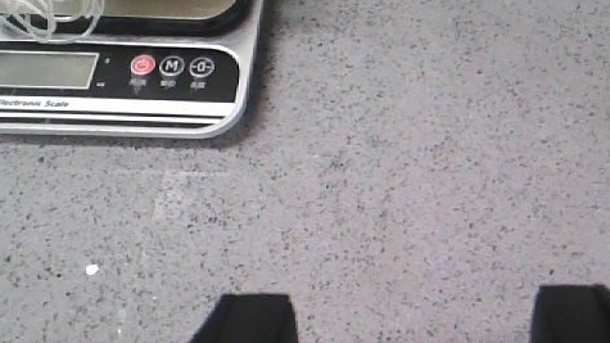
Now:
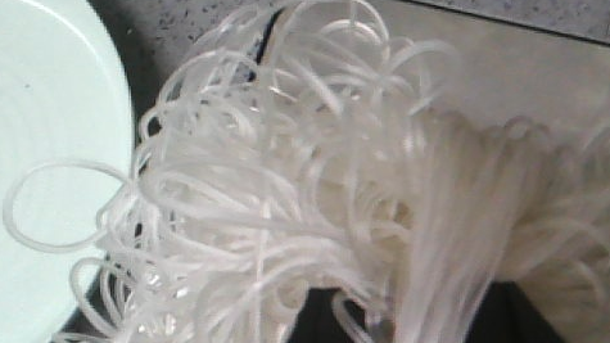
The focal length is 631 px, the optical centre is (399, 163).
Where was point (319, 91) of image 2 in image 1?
out of view
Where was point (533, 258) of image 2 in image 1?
out of view
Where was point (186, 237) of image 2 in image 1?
out of view
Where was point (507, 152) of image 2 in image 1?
out of view
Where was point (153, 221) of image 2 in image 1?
out of view
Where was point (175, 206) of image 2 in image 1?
out of view
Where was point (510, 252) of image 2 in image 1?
out of view
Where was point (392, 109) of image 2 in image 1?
out of view
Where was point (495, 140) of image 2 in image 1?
out of view
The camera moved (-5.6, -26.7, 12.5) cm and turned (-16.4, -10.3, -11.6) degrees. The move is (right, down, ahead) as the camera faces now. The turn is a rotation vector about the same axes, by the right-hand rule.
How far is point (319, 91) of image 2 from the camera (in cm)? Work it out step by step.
Match in image 1: out of view, so can't triangulate
Depth ~ 15.5 cm
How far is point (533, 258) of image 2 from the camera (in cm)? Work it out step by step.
Match in image 1: out of view, so can't triangulate
Depth ~ 12.3 cm
